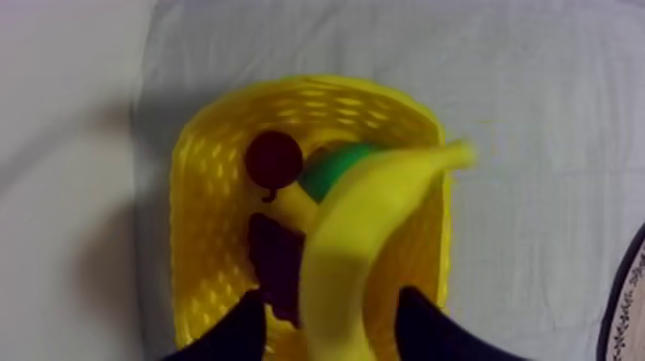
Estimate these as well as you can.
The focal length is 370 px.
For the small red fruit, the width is 49 mm.
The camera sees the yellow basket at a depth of 269 mm.
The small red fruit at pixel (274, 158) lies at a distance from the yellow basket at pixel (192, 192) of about 74 mm.
